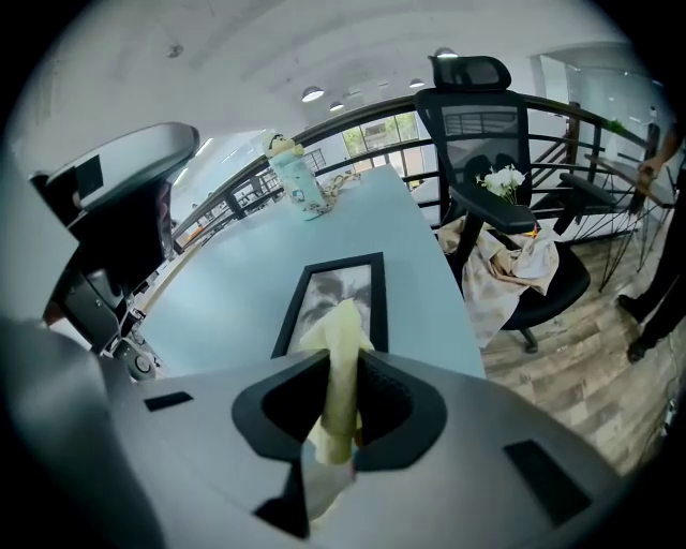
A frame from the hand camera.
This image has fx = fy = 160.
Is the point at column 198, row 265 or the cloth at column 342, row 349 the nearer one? The cloth at column 342, row 349
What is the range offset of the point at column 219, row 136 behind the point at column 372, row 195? 78.8 inches
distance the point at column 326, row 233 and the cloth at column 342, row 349 9.8 inches
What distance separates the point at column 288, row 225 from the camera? 16.8 inches
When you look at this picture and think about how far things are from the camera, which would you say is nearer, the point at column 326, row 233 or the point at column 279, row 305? The point at column 279, row 305
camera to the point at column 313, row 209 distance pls 14.5 inches
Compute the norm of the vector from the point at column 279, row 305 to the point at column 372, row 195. 13.1 inches
